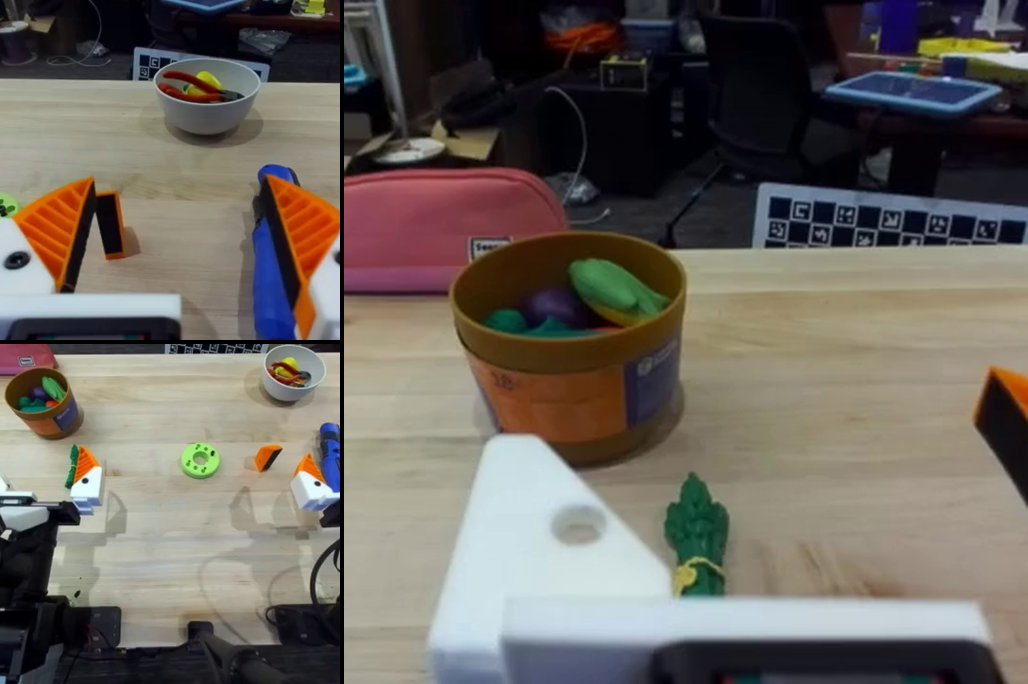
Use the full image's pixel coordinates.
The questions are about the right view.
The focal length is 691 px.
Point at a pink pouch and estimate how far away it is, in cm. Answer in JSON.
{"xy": [426, 231], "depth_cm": 58.2}
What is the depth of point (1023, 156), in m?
3.586
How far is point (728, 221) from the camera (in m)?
2.968
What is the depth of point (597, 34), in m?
3.874
